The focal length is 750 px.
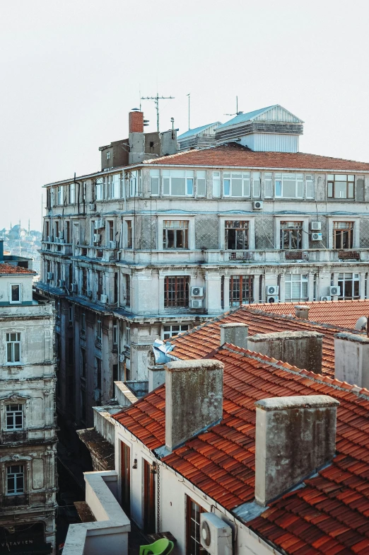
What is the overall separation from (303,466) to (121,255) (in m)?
36.1

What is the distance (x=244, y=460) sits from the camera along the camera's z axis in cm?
1038

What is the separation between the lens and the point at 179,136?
59938mm

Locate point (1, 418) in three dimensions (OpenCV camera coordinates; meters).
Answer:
(-8.62, 6.59, 35.28)

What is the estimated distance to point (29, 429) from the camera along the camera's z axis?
117 feet

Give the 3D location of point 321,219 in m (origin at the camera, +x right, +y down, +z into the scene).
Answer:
(8.43, -3.58, 46.03)

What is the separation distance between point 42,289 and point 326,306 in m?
37.1

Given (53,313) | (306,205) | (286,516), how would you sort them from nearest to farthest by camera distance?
(286,516) → (53,313) → (306,205)

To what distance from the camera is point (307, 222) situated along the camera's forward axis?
151ft

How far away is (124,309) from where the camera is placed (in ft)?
145

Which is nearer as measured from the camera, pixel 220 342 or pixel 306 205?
pixel 220 342

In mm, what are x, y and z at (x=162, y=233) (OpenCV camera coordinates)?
(-1233, -2527, 42938)

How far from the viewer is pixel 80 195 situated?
54469 mm

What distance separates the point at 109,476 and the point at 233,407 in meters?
3.43

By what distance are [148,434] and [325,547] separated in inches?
204

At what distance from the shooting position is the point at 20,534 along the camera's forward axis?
36.6 m

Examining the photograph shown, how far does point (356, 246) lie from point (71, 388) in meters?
22.6

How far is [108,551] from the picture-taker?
36.9 ft

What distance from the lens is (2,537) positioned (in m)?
36.3

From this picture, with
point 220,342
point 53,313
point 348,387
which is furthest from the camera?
point 53,313

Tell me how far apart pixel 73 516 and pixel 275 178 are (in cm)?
2244

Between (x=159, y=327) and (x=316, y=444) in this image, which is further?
(x=159, y=327)

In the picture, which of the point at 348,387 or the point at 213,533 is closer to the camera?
the point at 213,533
